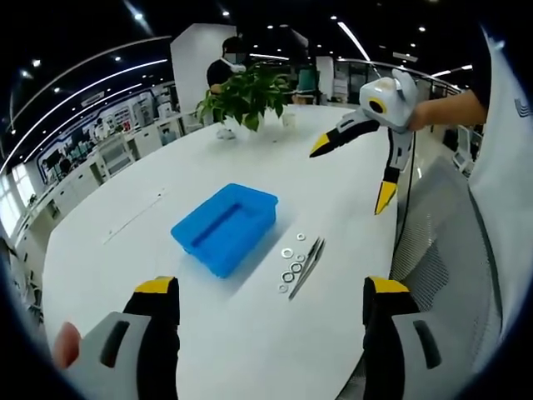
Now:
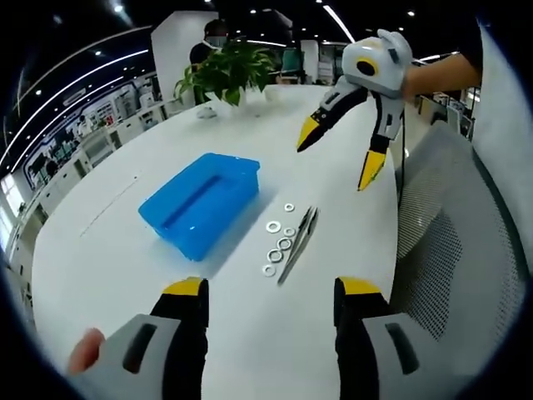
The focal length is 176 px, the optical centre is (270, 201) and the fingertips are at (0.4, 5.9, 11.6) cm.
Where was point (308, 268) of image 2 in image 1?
[315, 287]
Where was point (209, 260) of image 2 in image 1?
[233, 277]
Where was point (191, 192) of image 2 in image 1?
[216, 217]
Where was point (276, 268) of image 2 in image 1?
[288, 287]
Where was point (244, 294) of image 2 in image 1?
[261, 306]
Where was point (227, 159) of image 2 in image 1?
[249, 191]
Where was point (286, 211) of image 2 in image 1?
[298, 240]
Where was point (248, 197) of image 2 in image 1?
[266, 227]
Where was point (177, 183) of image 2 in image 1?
[205, 209]
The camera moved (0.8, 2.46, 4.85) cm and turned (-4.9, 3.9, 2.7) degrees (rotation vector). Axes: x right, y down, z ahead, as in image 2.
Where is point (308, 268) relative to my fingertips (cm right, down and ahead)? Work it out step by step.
Match in image 1: (315, 287)
Lens distortion: too large to triangulate
Depth ≈ 18.9 cm
Right of the camera ≈ 4.4 cm
Down from the camera ≈ 7.7 cm
Offset = (right, down, depth) − fingertips = (4.4, 7.7, 18.9) − (0.4, 5.9, 11.6) = (4.0, 1.8, 7.3) cm
Is that point where the fingertips would close? no
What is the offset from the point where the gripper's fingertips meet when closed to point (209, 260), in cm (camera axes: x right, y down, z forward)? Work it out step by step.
Match in image 1: (233, 277)
Lens distortion: too large to triangulate
Depth ≈ 20.4 cm
Right of the camera ≈ -7.6 cm
Down from the camera ≈ 7.5 cm
Offset = (right, down, depth) − fingertips = (-7.6, 7.5, 20.4) − (0.4, 5.9, 11.6) = (-8.0, 1.6, 8.8) cm
Is that point where the fingertips would close? no
